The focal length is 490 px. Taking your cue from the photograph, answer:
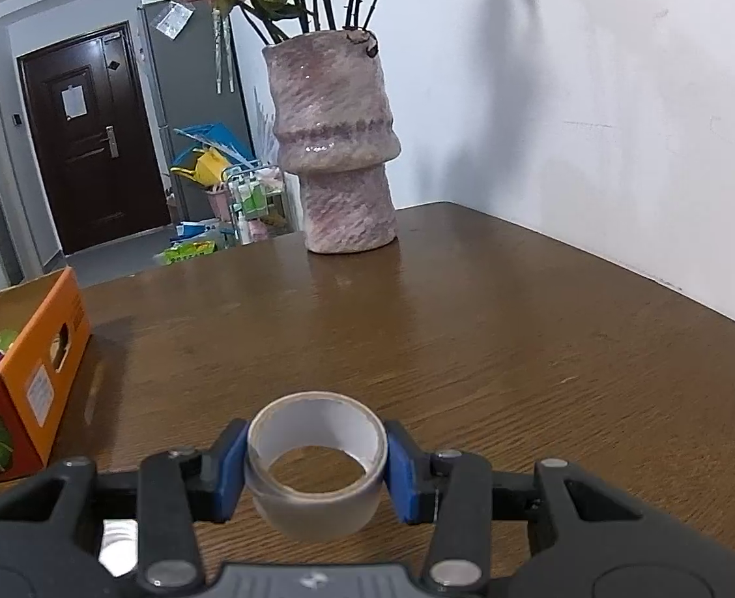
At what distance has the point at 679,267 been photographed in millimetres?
347

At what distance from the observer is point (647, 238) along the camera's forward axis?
14.84 inches

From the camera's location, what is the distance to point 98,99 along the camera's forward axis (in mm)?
3824

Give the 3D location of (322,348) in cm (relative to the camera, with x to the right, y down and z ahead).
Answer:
(-3.2, 3.5, 34.4)

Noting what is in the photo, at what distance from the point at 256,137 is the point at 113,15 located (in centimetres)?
272.2

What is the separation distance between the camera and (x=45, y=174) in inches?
151.59

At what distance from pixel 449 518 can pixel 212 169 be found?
265.4 cm

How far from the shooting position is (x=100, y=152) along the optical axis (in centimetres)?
399.3

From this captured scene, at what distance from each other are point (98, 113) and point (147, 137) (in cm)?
56.9

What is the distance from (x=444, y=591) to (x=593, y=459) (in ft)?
0.624

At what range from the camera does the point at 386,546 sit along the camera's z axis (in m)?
0.183

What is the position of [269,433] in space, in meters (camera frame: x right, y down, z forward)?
(-0.028, 0.039, 0.135)

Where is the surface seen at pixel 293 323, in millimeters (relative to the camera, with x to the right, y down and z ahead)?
(-59, 20, 388)

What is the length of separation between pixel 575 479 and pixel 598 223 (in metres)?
0.414

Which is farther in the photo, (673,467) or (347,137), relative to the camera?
(347,137)

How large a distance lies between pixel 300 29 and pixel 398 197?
1.636ft

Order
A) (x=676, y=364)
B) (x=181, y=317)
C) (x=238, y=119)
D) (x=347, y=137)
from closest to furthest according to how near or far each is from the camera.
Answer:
1. (x=676, y=364)
2. (x=181, y=317)
3. (x=347, y=137)
4. (x=238, y=119)

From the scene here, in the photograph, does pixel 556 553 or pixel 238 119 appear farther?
pixel 238 119

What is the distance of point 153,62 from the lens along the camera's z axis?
2504mm

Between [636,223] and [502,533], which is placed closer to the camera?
[502,533]

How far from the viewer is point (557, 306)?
35.8 centimetres

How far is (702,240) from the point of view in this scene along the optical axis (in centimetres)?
31.6

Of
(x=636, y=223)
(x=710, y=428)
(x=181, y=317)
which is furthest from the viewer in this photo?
(x=181, y=317)
